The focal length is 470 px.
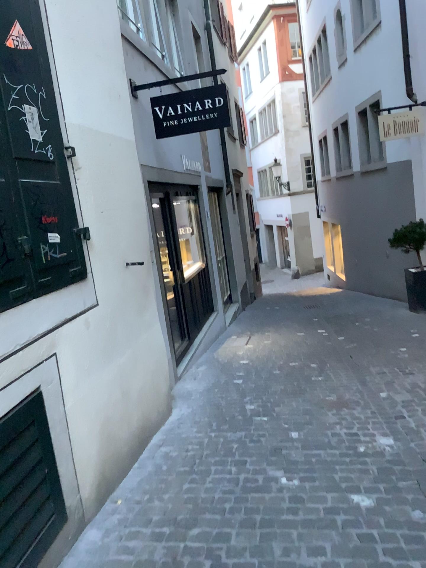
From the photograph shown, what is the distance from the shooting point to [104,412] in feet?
8.46

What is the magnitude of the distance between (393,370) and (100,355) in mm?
3069

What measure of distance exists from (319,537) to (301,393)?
2108mm

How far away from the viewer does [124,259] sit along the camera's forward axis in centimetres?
304

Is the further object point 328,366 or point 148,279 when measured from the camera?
point 328,366

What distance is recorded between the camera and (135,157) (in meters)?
3.42

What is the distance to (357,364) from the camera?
486cm

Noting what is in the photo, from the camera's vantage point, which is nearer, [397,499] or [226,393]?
[397,499]

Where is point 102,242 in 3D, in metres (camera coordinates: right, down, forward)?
(-0.64, -0.21, 2.74)

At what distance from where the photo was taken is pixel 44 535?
1.93 m

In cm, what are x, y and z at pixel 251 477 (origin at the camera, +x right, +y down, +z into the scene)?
(22, 112, 266)

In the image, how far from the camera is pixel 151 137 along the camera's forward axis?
4812 millimetres

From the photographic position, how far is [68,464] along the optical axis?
7.13 feet

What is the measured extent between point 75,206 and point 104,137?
28.6 inches

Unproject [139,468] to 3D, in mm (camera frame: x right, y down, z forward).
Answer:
(-438, 1154, 2869)

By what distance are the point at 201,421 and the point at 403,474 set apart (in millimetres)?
1556

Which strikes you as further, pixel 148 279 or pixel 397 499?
pixel 148 279

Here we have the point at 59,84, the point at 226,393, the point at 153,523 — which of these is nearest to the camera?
the point at 153,523

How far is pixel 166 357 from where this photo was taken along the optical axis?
3.92 metres

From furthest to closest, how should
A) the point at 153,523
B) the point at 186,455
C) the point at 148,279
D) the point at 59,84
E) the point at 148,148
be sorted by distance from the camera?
the point at 148,148
the point at 148,279
the point at 186,455
the point at 59,84
the point at 153,523

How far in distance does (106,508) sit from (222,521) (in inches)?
24.3

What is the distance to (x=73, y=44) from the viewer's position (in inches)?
103

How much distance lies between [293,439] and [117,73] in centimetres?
275
